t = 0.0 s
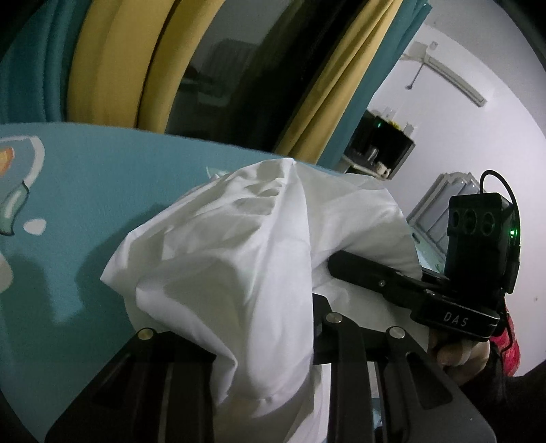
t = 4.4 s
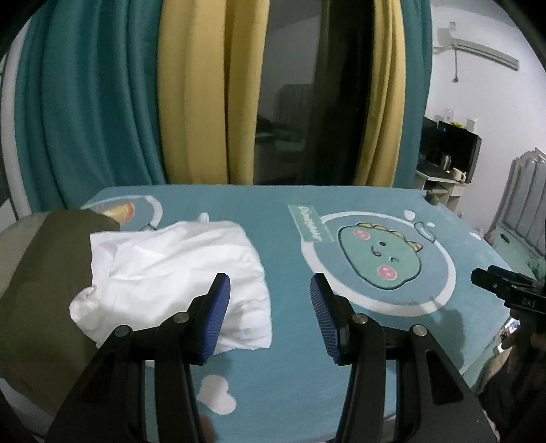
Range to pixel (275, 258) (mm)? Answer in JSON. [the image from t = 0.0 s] {"estimate_mm": 78}
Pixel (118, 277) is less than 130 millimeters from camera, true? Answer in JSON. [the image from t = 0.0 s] {"estimate": true}
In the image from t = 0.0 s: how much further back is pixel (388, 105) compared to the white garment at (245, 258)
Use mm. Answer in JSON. {"estimate_mm": 1525}
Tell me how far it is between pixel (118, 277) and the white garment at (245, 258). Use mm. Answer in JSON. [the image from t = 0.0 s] {"estimate_mm": 78}
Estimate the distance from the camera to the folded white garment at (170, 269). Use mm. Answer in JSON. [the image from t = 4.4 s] {"estimate_mm": 215}
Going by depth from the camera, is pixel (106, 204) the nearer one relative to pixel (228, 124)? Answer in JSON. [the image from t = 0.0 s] {"estimate": true}
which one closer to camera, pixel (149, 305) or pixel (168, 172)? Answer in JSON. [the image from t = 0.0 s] {"estimate": "pixel (149, 305)"}
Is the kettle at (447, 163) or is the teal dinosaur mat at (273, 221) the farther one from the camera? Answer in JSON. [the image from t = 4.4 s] {"estimate": "kettle"}
